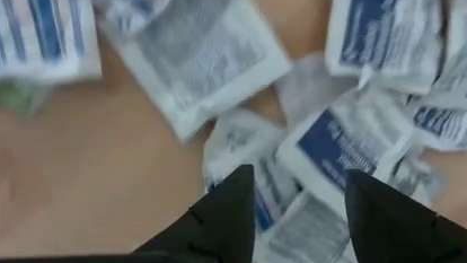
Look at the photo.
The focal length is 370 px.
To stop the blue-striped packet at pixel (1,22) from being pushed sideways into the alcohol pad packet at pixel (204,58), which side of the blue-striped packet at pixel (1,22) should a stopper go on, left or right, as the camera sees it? Right.
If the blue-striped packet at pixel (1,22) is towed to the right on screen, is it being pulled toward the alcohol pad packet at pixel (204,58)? Yes.
